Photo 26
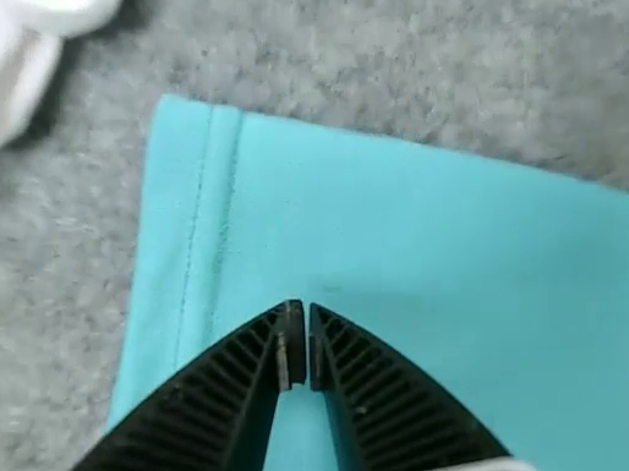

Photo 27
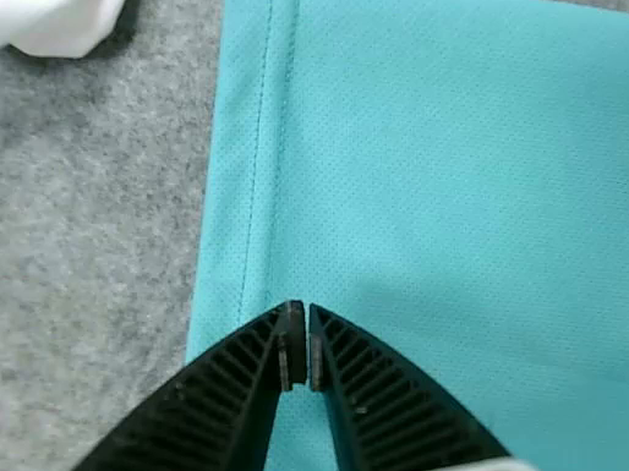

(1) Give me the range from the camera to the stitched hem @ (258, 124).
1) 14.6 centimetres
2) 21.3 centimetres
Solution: 1
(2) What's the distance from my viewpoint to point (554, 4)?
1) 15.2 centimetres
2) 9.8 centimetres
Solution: 1
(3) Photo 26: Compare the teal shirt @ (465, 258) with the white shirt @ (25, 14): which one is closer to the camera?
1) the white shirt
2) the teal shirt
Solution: 1
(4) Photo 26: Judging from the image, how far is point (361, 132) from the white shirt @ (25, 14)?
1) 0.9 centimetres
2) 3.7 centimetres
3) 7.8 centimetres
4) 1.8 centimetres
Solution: 3
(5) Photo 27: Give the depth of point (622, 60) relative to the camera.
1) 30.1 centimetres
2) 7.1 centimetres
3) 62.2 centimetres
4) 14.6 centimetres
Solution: 4
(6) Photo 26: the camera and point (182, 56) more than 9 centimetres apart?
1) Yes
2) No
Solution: 1
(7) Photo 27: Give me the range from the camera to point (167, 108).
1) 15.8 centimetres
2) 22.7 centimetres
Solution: 1
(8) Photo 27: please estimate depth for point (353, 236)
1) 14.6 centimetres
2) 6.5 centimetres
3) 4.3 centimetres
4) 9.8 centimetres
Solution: 1
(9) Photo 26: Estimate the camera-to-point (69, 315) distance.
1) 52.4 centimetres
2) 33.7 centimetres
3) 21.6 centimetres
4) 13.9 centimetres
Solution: 4
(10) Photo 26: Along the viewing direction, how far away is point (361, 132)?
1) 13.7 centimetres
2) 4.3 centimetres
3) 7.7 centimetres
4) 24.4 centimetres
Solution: 1
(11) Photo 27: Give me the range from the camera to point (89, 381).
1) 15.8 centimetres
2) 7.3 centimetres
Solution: 1
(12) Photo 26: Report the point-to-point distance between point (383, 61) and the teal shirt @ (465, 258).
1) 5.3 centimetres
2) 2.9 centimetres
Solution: 1
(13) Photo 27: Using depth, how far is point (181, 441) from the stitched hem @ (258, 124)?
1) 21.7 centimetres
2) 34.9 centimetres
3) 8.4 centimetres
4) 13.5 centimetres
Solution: 3
